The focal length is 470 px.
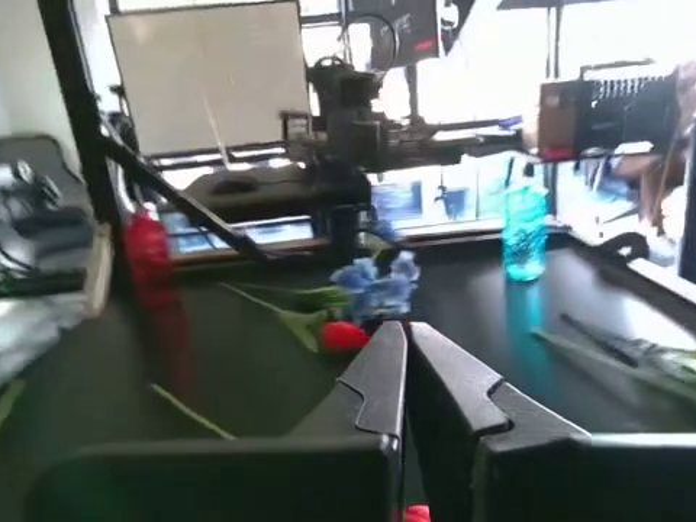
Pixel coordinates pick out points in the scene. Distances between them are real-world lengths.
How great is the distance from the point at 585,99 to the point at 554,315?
2153 mm

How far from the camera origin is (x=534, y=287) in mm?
600

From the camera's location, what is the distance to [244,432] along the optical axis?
0.384m

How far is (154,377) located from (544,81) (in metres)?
2.410

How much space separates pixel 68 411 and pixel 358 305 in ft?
0.978

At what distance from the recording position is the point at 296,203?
1.120m

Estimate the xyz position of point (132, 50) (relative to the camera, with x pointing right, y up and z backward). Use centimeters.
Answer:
(-135.3, 133.0, -300.7)

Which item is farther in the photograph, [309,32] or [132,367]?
[309,32]

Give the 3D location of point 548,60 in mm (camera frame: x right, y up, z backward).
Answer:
(1376, 1374, -3143)

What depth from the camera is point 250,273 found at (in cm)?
77.1

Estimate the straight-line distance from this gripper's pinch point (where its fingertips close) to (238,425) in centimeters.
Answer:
32.8

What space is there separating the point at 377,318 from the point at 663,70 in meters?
2.481

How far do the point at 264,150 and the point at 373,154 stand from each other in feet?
9.391

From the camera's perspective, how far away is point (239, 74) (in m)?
3.098

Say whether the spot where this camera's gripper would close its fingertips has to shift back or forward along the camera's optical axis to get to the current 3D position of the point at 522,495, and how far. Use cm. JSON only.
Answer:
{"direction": "back", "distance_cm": 6.2}

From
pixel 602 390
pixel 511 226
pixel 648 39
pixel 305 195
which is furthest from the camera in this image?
pixel 648 39

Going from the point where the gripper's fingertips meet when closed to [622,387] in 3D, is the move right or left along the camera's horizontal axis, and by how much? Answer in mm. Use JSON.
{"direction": "right", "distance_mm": 216}

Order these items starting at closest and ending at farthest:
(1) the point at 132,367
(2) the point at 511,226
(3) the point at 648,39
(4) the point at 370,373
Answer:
(4) the point at 370,373, (1) the point at 132,367, (2) the point at 511,226, (3) the point at 648,39

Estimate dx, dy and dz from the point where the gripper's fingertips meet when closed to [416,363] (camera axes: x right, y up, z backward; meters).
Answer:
(-0.003, 0.000, 0.023)

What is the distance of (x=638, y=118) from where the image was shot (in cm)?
229.7

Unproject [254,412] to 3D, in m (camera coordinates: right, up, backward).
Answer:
(-0.080, -0.131, -0.411)

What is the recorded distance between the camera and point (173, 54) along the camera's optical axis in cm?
302.5

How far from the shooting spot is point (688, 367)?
38.6cm

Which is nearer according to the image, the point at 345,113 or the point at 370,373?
the point at 370,373

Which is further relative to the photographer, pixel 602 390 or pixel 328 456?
pixel 602 390

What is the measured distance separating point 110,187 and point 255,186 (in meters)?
0.486

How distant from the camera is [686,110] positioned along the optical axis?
2.332m
